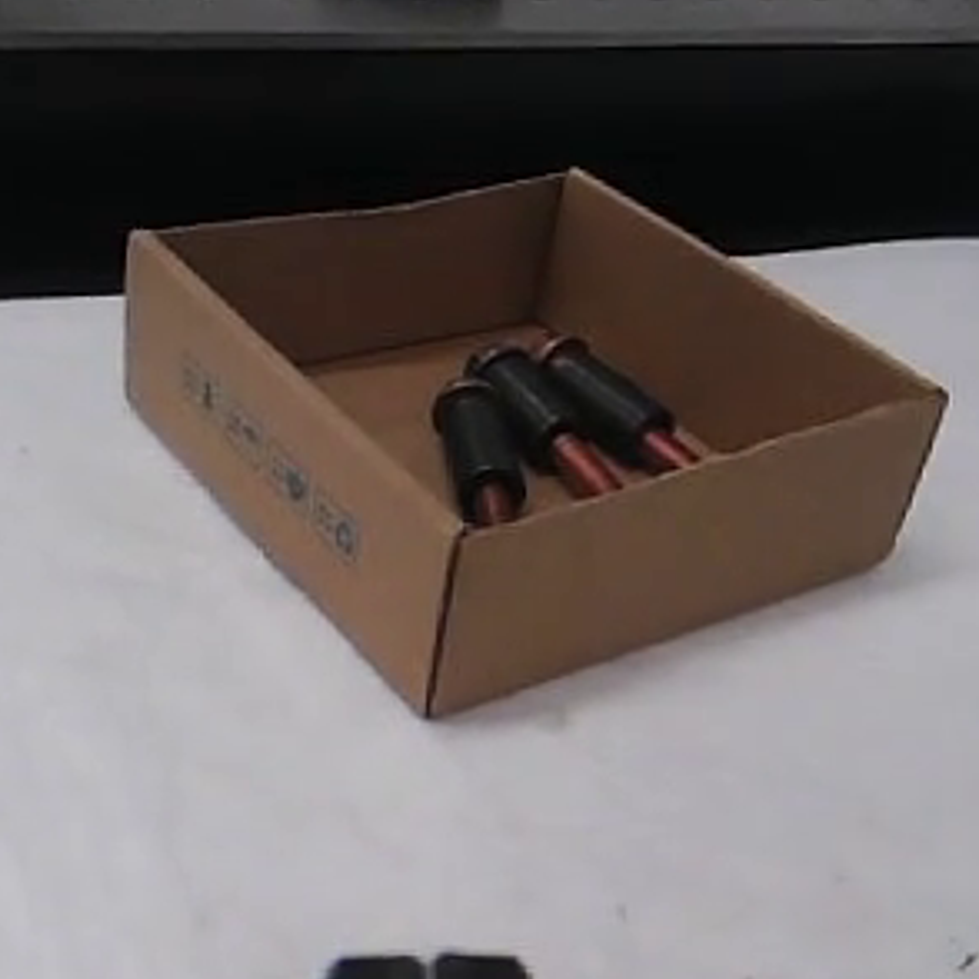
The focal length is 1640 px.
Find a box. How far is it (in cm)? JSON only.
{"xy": [511, 614], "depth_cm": 34.1}
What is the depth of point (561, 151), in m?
0.580
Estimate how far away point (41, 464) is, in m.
0.406
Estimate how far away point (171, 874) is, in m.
0.303
